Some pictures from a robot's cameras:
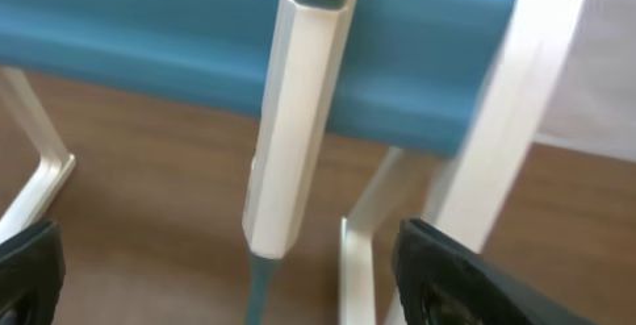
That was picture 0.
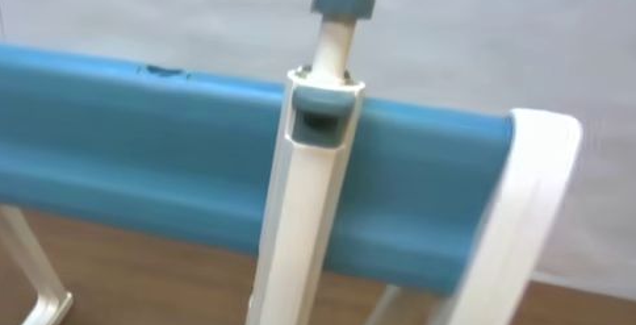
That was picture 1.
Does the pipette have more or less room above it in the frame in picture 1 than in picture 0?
more
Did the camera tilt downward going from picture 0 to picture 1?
no
